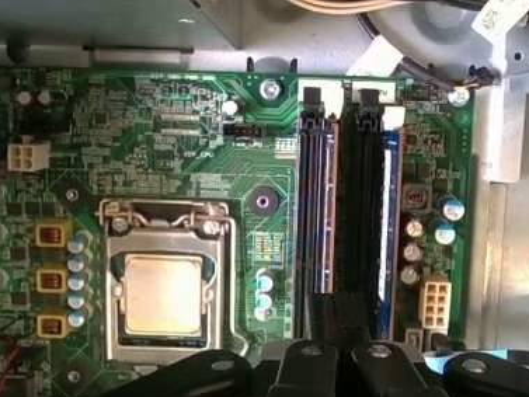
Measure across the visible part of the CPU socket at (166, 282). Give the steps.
Real span ≈ 5.0 cm
Endpoints: (105, 282), (233, 282)
Span in the image = 233 − 105 = 128 px
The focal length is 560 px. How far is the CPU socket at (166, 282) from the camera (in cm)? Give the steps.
Depth = focal length × real span ÷ span in the image = 560 × 5.0 ÷ 128 = 21.9 cm
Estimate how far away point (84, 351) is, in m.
0.222
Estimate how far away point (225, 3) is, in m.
0.173
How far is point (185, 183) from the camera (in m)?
0.216
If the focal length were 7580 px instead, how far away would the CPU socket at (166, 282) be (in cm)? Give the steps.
Depth = focal length × real span ÷ span in the image = 7580 × 5.0 ÷ 128 = 296.1 cm
